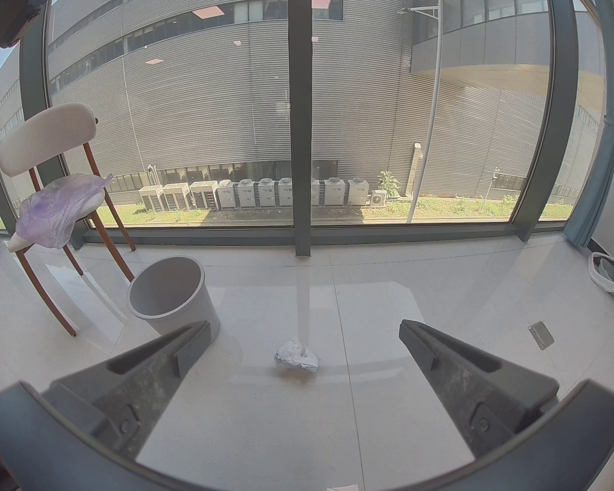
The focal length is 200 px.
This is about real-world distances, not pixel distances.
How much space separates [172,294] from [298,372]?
1.502ft

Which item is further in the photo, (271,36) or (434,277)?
(434,277)

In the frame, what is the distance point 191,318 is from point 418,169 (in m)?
1.037

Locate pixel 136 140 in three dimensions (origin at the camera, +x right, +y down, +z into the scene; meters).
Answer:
(-0.824, -0.478, 0.722)

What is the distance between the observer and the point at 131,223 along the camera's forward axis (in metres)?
0.988

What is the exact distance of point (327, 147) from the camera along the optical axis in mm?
779

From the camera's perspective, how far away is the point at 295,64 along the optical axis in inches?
17.78

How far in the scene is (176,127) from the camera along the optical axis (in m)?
0.710

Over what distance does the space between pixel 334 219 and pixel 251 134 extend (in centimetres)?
53.9

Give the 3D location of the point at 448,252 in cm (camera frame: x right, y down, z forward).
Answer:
(70.4, 5.1, 89.9)

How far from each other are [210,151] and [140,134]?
0.382 metres

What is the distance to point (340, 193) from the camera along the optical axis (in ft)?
2.970

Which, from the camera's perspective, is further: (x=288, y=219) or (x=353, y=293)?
(x=288, y=219)

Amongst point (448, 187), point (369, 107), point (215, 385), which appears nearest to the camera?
point (215, 385)

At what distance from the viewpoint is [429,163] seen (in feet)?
2.685

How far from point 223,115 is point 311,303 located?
0.812 m

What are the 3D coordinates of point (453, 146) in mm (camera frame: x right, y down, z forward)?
(688, -447, 760)

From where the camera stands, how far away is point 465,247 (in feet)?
3.050

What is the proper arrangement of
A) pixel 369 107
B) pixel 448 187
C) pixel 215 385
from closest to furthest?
pixel 215 385 < pixel 369 107 < pixel 448 187

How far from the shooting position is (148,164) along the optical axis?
79.9 cm

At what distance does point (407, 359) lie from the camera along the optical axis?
540 mm

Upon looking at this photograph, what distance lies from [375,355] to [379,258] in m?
0.447

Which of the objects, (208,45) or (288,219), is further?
(288,219)
